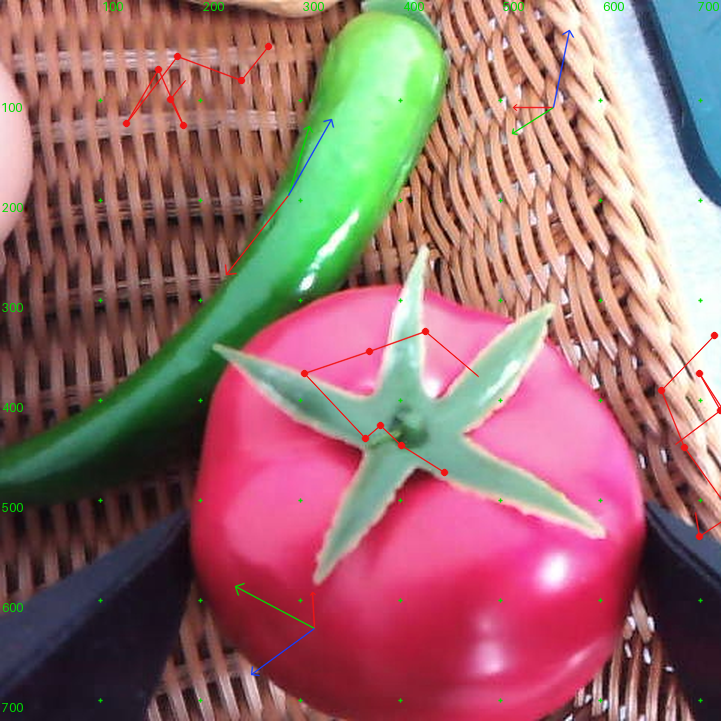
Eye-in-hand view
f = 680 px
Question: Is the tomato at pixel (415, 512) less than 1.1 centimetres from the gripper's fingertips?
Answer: nope

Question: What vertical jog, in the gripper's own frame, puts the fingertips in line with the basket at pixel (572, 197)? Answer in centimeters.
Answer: up: 5.2

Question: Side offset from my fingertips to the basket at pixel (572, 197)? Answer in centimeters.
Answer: right: 3.4

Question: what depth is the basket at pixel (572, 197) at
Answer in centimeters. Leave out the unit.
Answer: 15.4

